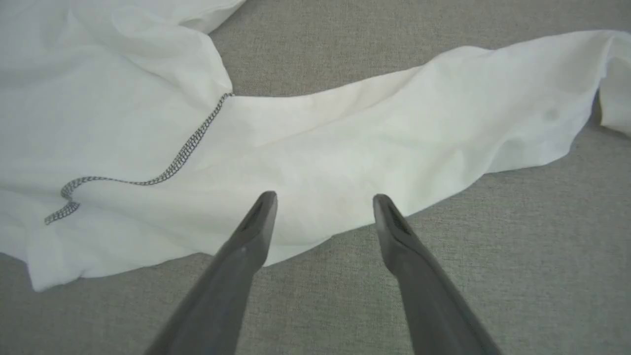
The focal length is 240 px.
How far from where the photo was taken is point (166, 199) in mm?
148

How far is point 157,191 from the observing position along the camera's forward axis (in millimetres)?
151

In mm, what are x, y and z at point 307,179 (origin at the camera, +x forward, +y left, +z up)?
(151, 4, -2)

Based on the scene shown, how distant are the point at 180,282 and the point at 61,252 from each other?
8.9cm

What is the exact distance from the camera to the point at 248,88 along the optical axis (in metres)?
0.18

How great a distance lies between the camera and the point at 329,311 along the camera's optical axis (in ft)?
0.45

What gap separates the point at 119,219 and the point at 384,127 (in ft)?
0.60

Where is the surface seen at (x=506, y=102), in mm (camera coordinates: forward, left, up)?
(154, -124, 48)

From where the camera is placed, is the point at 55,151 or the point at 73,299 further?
the point at 55,151

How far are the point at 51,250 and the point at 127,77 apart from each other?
0.444 feet

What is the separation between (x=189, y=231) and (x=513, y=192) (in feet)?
0.68

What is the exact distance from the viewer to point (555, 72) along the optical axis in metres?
0.15

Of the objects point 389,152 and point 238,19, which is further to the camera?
point 238,19

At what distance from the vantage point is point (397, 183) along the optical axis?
15.4 centimetres

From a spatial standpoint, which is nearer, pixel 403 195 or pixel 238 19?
pixel 403 195

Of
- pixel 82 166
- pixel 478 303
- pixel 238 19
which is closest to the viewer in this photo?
pixel 478 303

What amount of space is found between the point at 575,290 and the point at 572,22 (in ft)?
0.68

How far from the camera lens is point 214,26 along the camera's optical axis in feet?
0.66

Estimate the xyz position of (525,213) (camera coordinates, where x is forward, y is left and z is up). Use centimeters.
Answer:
(15.1, -13.4, -2.4)

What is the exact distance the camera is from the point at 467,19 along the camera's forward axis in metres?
0.18

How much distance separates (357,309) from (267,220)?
8.5 centimetres

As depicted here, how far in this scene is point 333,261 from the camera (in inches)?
5.75

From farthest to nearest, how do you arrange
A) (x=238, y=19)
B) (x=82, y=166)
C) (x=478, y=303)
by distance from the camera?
(x=238, y=19) > (x=82, y=166) > (x=478, y=303)
